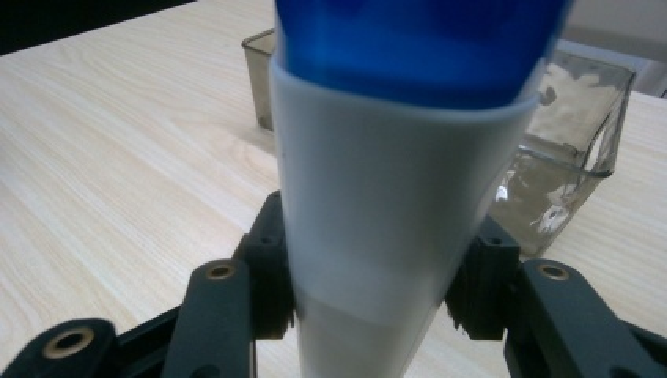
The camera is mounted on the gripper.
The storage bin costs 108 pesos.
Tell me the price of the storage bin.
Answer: 108 pesos
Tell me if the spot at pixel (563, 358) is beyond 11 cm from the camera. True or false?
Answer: false
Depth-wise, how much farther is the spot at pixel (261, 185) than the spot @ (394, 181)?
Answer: Close to 21.6 cm.
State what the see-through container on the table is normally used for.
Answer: It is normally used for storing and organizing small items.
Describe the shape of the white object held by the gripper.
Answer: It is round and tapered, getting narrower toward the bottom of the photo.
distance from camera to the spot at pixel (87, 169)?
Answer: I'd say 27.8 cm.
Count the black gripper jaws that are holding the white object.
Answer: Two jaws
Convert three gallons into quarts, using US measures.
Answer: Three US gallons equal 12 quarts.
